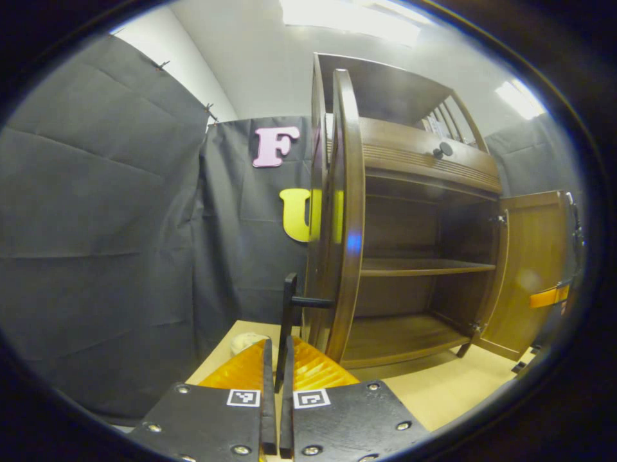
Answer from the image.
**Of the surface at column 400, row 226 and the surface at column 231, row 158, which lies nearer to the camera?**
the surface at column 400, row 226

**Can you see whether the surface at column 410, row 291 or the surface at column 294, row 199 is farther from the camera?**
the surface at column 294, row 199

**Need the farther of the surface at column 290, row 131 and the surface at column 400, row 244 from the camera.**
the surface at column 290, row 131

